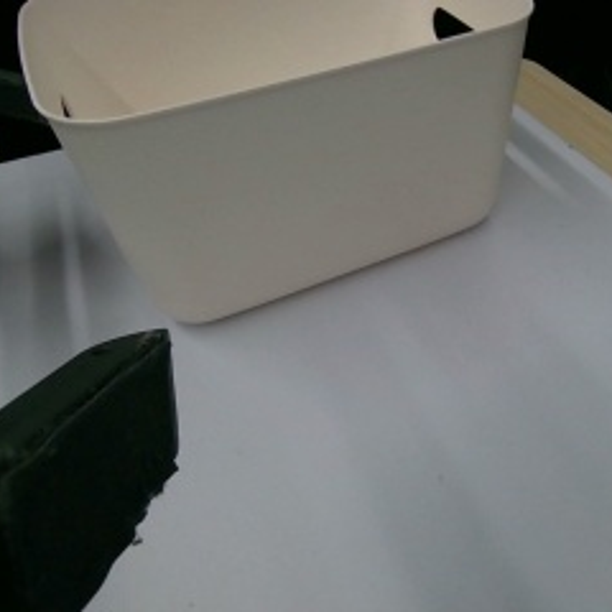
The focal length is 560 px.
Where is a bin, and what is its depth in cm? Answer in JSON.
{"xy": [284, 167], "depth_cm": 27.9}
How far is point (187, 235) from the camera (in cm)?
28.4
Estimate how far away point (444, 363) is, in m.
0.319
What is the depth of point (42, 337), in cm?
34.3
